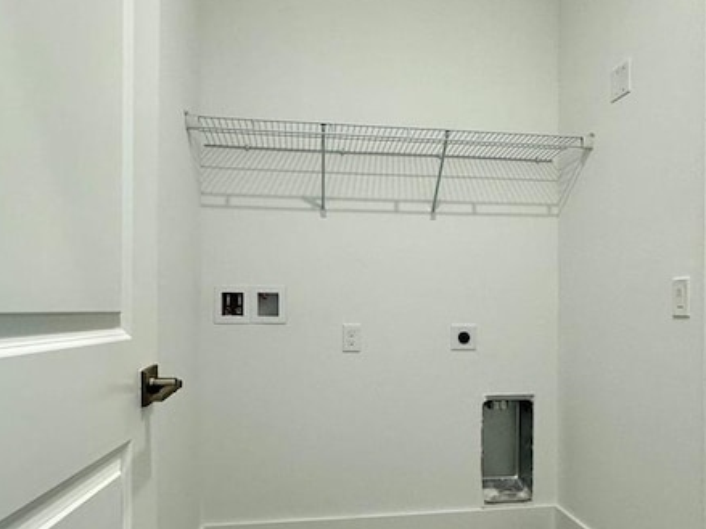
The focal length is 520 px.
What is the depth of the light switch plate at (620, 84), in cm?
189.7
